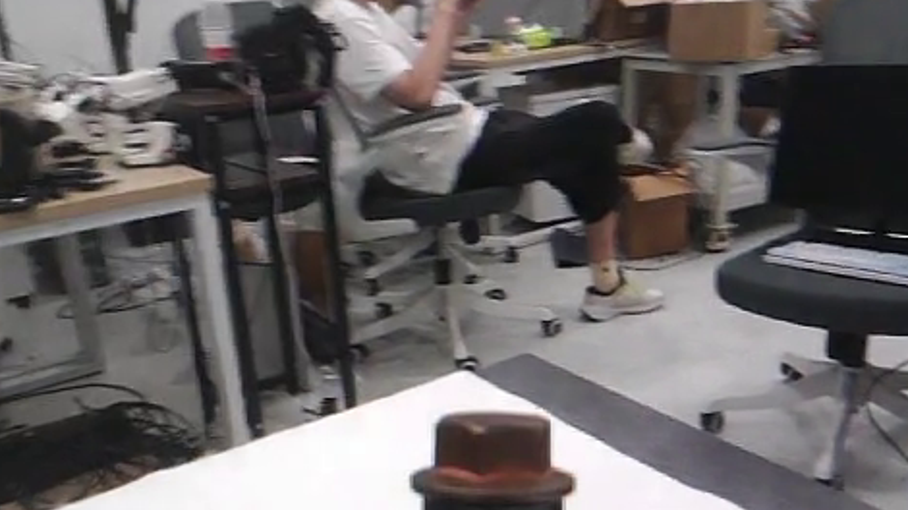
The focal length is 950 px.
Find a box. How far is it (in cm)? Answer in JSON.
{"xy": [713, 29], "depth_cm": 328.3}
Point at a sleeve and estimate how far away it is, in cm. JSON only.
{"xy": [369, 60], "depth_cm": 230.1}
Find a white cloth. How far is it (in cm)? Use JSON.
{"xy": [422, 161], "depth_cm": 249.6}
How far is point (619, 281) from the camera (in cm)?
302.1
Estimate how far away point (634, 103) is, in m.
3.77
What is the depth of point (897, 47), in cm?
206.5
